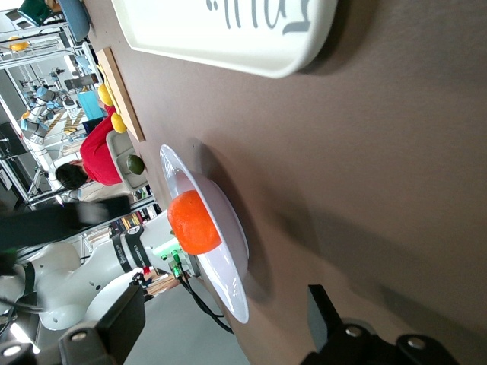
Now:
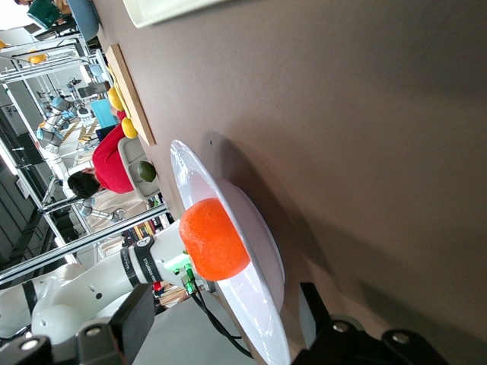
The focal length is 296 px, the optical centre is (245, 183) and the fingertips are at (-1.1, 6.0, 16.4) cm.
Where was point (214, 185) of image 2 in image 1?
[193, 181]
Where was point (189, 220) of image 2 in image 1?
[175, 207]
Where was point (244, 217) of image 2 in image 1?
[216, 206]
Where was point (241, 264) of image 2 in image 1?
[215, 241]
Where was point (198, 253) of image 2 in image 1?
[182, 232]
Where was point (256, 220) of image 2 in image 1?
[225, 207]
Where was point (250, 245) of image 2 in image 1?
[220, 227]
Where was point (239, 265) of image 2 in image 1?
[213, 242]
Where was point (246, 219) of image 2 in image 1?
[218, 207]
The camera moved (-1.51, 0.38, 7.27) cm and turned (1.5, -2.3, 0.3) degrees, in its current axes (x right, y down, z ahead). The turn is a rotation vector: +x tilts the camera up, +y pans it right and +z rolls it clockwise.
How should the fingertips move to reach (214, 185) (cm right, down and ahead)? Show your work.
Same point in image 1: (193, 181)
Lens distortion: small
Corrected for the turn = (193, 181) rotated by (-1.5, 2.3, -0.3) degrees = (205, 189)
Shift in x = 205 - 214 = -9 px, too small to triangulate
Depth: about 18.0 cm
Right of the camera = (x - centre x) * depth / focal length = (214 - 245) * 18.0 / 296 = -1.9 cm
Down from the camera = (y - centre y) * depth / focal length = (185 - 183) * 18.0 / 296 = 0.1 cm
From the fingertips = (right, down, depth) - fingertips = (-1.9, 0.1, 18.0) - (-1.1, 6.0, 16.4) = (-0.8, -5.9, 1.6) cm
Between the fingers? no
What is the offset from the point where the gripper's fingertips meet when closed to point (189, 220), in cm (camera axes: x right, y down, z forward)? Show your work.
Same point in image 1: (175, 207)
Lens distortion: small
Corrected for the turn = (175, 207) rotated by (-1.5, 2.3, -0.3) degrees = (187, 215)
Shift in y = 215 - 220 = -5 px, too small to triangulate
Depth: about 24.6 cm
Right of the camera = (x - centre x) * depth / focal length = (189 - 245) * 24.6 / 296 = -4.7 cm
Down from the camera = (y - centre y) * depth / focal length = (220 - 183) * 24.6 / 296 = 3.1 cm
From the fingertips = (right, down, depth) - fingertips = (-4.7, 3.1, 24.6) - (-1.1, 6.0, 16.4) = (-3.6, -2.9, 8.2) cm
Between the fingers? no
